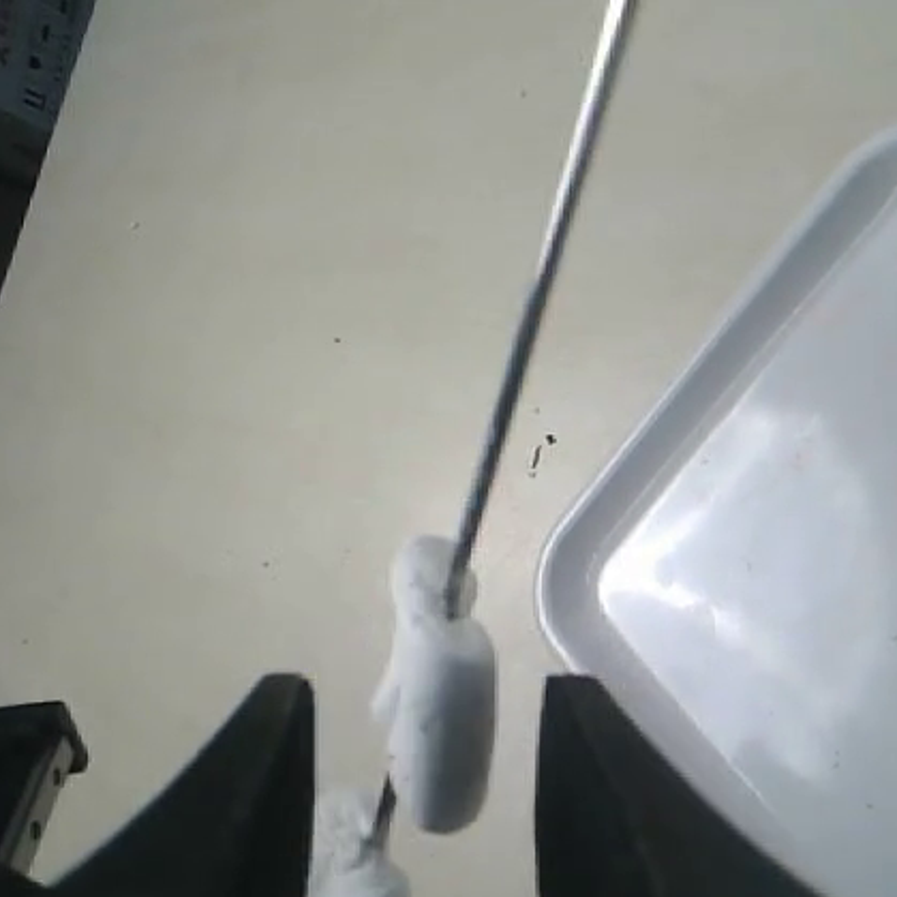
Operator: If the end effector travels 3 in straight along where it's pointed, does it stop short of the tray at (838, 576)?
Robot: yes
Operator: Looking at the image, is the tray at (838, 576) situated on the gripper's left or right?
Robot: Looks like right.
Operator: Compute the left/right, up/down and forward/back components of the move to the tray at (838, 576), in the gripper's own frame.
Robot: Move the gripper 4.3 in right, 2.1 in down and 6.0 in forward.
